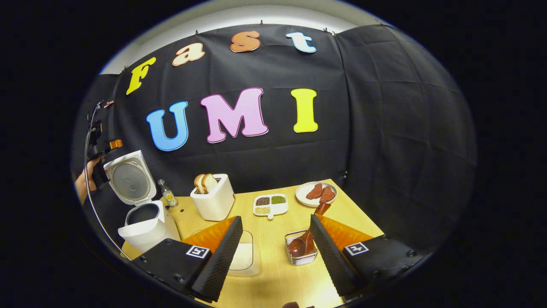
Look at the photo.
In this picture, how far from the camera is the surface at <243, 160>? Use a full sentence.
From where the picture was taken, the surface at <243, 160> is about 78.9 centimeters away.
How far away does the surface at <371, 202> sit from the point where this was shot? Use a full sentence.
The surface at <371, 202> has a depth from the camera of 71.1 centimeters.
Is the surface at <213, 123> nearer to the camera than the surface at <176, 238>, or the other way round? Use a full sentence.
Weighing the surface at <176, 238> against the surface at <213, 123> for camera distance, the nearer is the surface at <176, 238>.
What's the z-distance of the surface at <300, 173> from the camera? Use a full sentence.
Seen from the camera, the surface at <300, 173> lies at a depth of 87.7 centimeters.
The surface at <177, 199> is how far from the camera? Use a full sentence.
Along the camera's viewing axis, the surface at <177, 199> is 68.3 centimeters out.
